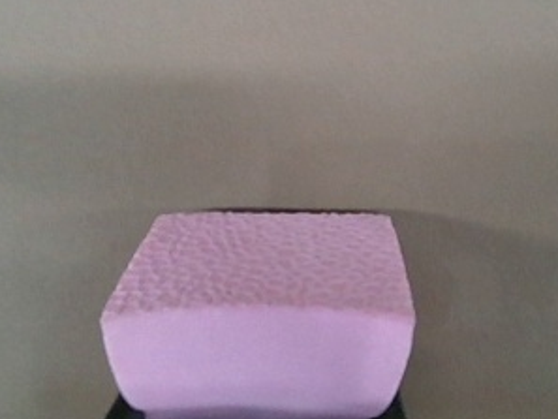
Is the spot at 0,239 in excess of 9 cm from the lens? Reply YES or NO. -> YES.
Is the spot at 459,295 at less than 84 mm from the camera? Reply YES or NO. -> NO.
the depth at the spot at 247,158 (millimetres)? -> 196 mm.
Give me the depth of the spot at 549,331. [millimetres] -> 204 mm.
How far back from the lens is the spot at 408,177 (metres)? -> 0.192 m.
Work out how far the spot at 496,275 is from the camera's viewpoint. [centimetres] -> 19.9 cm.
